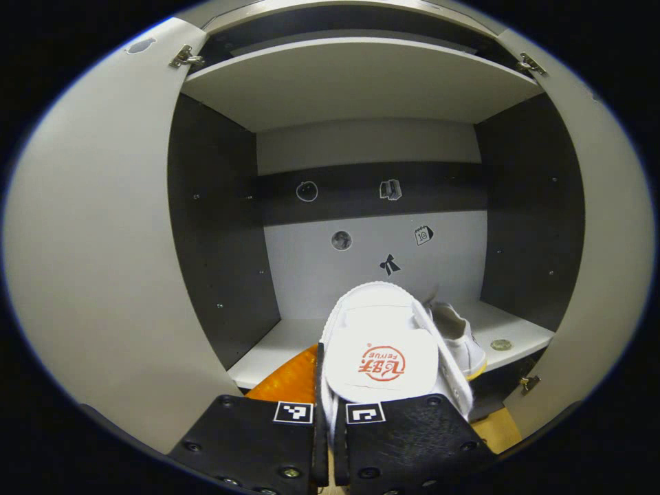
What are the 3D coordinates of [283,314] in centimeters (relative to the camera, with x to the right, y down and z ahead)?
(-10.8, 17.4, 47.5)

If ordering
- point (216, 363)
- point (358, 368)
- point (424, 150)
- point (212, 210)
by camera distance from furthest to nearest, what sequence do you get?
point (424, 150) > point (212, 210) > point (216, 363) > point (358, 368)

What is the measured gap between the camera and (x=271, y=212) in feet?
1.39

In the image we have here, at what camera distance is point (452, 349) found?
162mm

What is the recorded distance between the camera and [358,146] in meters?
0.38

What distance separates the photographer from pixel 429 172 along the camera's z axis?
15.16 inches

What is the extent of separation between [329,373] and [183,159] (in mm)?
260

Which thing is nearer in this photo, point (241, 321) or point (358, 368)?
point (358, 368)

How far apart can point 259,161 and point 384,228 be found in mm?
296

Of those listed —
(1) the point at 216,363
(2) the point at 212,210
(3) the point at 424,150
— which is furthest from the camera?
(3) the point at 424,150

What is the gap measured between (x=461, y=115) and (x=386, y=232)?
1.104 ft

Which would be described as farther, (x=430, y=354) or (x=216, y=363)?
(x=216, y=363)

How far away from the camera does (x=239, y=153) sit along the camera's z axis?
0.33 m

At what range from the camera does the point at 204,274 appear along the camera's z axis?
0.23 metres

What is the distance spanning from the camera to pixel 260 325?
14.39 inches

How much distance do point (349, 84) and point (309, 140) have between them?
0.555 feet

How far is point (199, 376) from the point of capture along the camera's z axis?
0.15 metres

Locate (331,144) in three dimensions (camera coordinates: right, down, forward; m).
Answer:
(0.000, -0.228, 0.386)

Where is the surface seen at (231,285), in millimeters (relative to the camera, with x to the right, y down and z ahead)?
(-142, 61, 288)

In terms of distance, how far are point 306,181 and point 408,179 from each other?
0.652 ft

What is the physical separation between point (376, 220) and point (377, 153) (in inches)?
5.94

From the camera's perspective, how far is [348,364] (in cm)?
9.7

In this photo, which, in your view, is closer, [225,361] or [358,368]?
[358,368]
